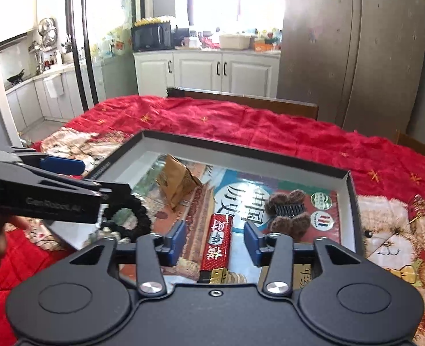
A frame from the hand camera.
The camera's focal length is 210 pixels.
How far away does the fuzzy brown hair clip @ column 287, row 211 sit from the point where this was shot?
approx. 7.9 inches
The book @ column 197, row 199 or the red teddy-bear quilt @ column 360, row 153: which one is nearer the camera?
the book
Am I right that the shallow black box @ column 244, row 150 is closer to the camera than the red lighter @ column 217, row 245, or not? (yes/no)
no
